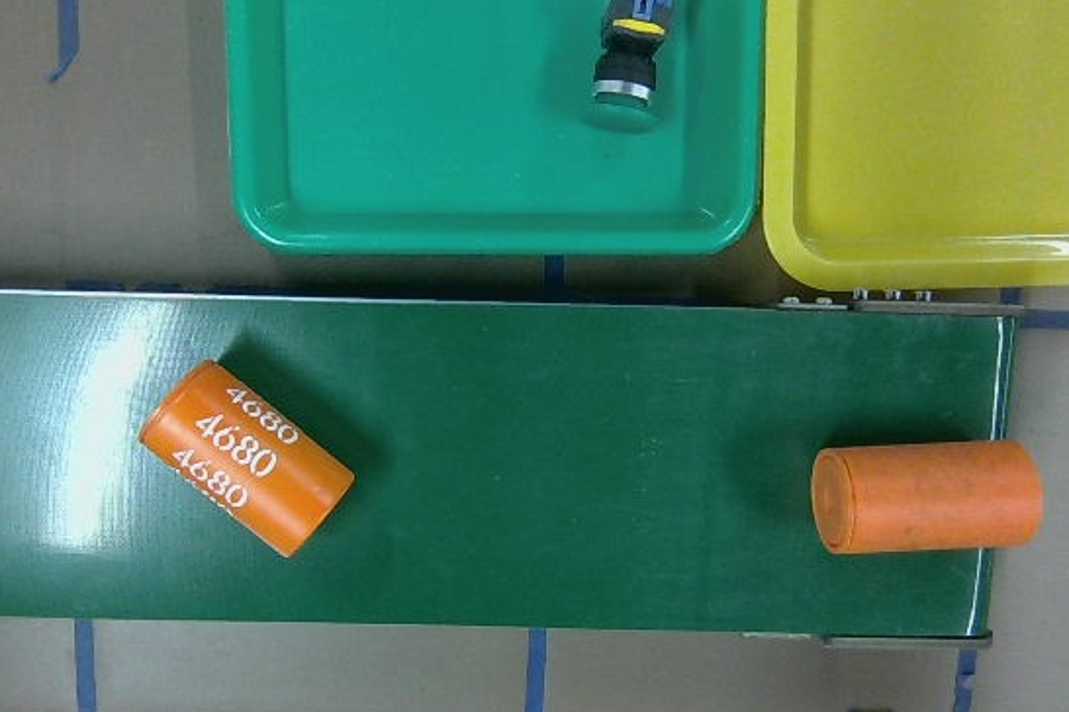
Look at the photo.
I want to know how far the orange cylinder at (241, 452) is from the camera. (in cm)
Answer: 38.6 centimetres
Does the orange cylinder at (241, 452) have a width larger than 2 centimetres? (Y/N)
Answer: Y
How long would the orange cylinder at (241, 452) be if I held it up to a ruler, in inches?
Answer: 3.3 inches
